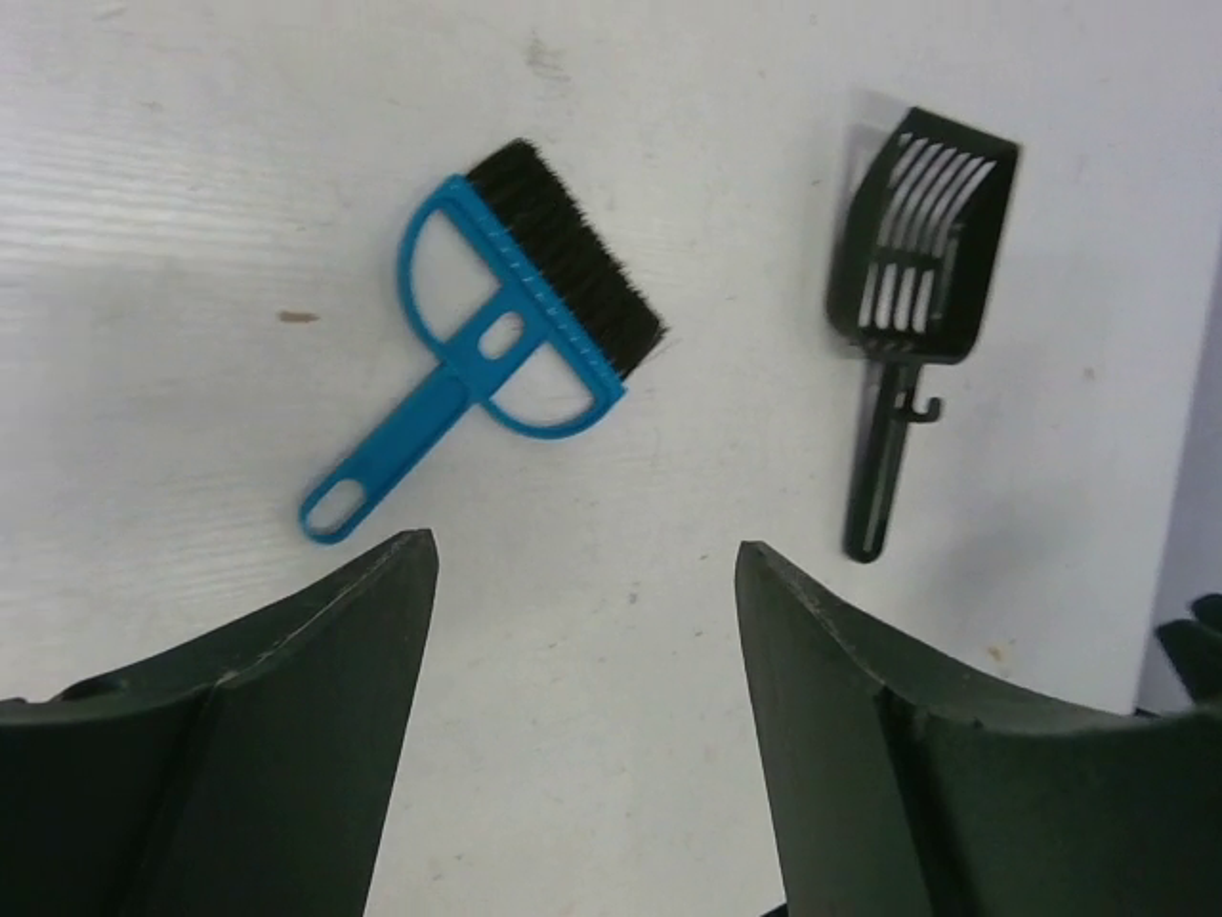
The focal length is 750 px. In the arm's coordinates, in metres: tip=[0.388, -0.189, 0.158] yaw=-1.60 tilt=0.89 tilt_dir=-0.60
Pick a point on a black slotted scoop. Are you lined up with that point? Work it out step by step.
Black slotted scoop: at (927, 211)
Spot straight below the gripper: (378, 454)
Gap right in the picture ≈ 0.285 m
Gap up in the picture ≈ 0.106 m
Picture right, in the arm's axes = (cos(yaw), sin(yaw)) = (cos(-1.60), sin(-1.60)) = (-0.029, -1.000)
Picture up, in the arm's axes = (-sin(yaw), cos(yaw)) = (1.000, -0.029)
Move = gap right * picture right + gap up * picture up = 0.285 * (-0.029, -1.000) + 0.106 * (1.000, -0.029) = (0.098, -0.288) m
Target = tip + move = (0.388, -0.189) + (0.098, -0.288) = (0.486, -0.477) m
Distance to move = sqrt(0.098^2 + (-0.288)^2) = 0.304 m
Lined up (within 0.02 m)? 0.304 >= 0.02, so no
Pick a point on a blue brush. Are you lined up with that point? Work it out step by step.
Blue brush: at (569, 295)
Spot straight below the gripper: (378, 454)
Gap right in the picture ≈ 0.075 m
Gap up in the picture ≈ 0.057 m
Picture right, in the arm's axes = (cos(yaw), sin(yaw)) = (cos(-1.60), sin(-1.60)) = (-0.029, -1.000)
Picture up, in the arm's axes = (-sin(yaw), cos(yaw)) = (1.000, -0.029)
Move = gap right * picture right + gap up * picture up = 0.075 * (-0.029, -1.000) + 0.057 * (1.000, -0.029) = (0.055, -0.077) m
Target = tip + move = (0.388, -0.189) + (0.055, -0.077) = (0.443, -0.266) m
Distance to move = sqrt(0.055^2 + (-0.077)^2) = 0.095 m
Lined up (within 0.02 m)? 0.095 >= 0.02, so no
